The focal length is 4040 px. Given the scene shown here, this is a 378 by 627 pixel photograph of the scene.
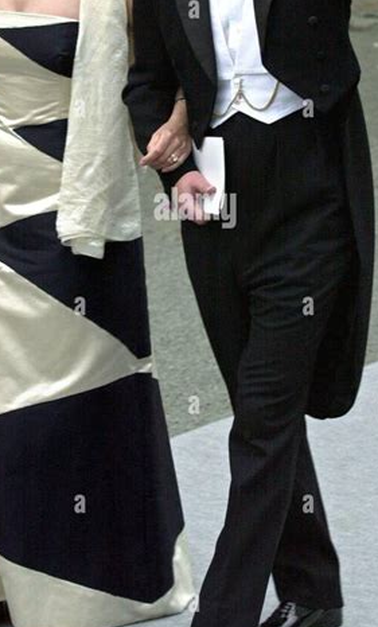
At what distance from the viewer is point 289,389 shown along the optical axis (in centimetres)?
925

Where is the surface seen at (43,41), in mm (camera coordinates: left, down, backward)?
(354, -664, -9842)

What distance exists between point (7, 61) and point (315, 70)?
1.03 metres

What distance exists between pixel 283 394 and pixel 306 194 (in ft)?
1.55

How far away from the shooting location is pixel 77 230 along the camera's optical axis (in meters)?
9.85

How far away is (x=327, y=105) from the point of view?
920cm

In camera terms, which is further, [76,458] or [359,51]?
[359,51]

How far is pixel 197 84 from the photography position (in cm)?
927

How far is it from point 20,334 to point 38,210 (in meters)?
0.31

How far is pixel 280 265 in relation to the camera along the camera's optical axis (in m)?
9.30

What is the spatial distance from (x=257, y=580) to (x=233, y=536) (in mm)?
119

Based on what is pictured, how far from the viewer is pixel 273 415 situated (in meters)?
9.22

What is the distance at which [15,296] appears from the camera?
10.1 m

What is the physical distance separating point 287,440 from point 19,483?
3.42ft

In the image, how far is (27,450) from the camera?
396 inches

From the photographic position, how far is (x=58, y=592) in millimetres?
10092

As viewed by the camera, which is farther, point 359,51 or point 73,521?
point 359,51

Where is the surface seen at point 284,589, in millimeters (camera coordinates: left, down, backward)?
(-238, 688, -10083)

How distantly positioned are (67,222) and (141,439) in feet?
2.37

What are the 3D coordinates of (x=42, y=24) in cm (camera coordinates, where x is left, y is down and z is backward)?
(36, -70, -986)

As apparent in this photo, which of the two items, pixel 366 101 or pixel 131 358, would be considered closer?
pixel 131 358
